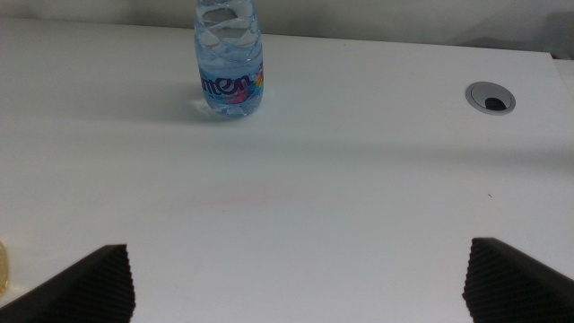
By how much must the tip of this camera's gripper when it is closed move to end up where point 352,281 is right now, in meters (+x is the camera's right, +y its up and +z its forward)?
(0.050, -0.063, 0.211)

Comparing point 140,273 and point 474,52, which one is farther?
point 474,52

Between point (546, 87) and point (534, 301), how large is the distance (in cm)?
49.4

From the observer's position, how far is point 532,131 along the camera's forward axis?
0.442 metres

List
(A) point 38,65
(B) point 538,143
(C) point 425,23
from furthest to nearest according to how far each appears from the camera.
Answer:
(C) point 425,23 → (A) point 38,65 → (B) point 538,143

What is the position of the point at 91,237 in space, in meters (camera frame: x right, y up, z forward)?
(-0.163, -0.063, 0.351)

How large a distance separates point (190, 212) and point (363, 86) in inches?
9.88

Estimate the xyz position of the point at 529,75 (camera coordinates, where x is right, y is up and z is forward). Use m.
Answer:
(0.306, 0.108, 0.501)

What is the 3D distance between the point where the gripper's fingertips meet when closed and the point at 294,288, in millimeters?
217

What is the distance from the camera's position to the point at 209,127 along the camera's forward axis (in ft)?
1.423

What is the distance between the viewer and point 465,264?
343 mm

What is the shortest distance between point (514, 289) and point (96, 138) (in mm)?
413

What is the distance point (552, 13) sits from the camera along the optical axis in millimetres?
540

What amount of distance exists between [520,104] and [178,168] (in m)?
0.390

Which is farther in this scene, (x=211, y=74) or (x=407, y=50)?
(x=407, y=50)

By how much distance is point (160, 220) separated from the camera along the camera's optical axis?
363 mm

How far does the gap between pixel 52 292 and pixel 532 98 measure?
528 millimetres

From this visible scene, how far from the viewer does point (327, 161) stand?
40.7 cm

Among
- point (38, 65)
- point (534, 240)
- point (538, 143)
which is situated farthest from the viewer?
point (38, 65)

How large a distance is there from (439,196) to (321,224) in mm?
118

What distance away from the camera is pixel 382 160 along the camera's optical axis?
0.410 m

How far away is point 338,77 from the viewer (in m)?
0.489

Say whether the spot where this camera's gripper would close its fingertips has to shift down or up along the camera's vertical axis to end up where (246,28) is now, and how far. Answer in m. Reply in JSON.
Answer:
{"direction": "up", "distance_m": 0.156}

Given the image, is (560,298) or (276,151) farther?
(276,151)

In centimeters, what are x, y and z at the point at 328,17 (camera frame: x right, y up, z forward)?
(6.4, 19.7, 54.8)

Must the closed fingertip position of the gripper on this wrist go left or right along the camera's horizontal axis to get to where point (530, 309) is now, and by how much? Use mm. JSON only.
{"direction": "right", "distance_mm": 48}

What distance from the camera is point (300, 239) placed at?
35.3 centimetres
